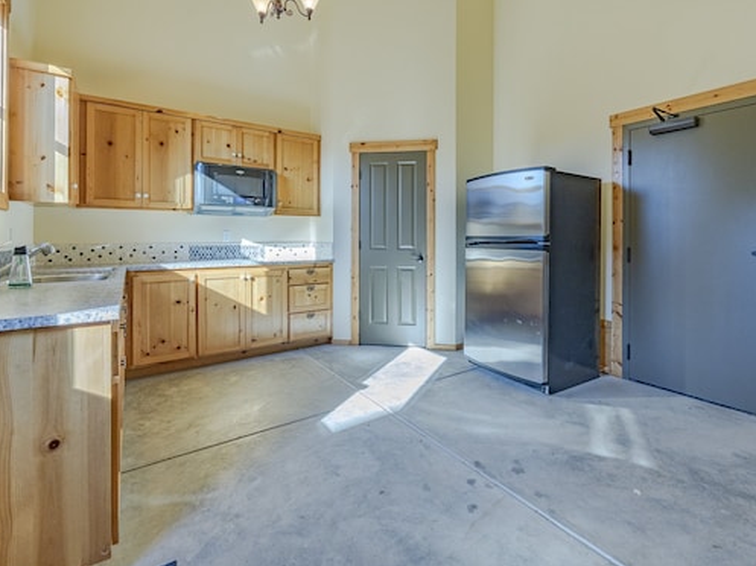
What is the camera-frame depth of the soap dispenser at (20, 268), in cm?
198.3
